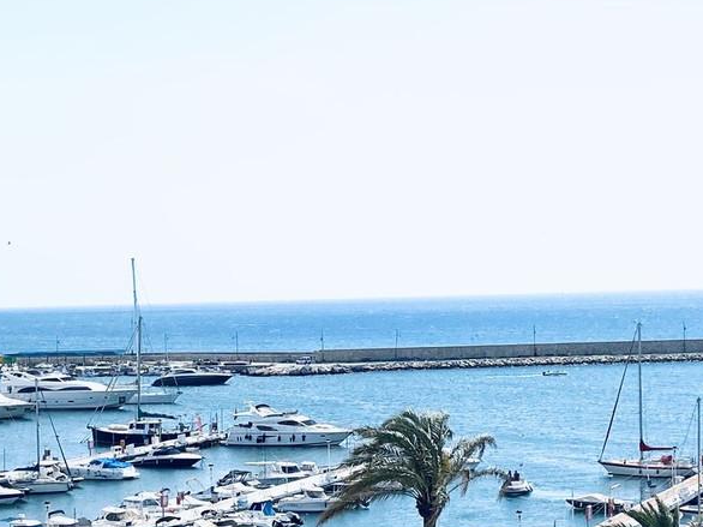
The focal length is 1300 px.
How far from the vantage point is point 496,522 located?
75544mm

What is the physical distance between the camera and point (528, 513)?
78399 mm

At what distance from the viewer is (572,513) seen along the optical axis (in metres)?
77.3

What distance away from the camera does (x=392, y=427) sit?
27.6 metres

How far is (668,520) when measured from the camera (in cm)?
2581

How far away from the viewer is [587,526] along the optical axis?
2854 inches

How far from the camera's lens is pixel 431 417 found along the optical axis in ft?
93.0

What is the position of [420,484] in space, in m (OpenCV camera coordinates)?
(1.47, 4.72, 27.62)

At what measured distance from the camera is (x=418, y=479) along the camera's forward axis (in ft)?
90.6

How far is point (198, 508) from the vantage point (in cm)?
7651
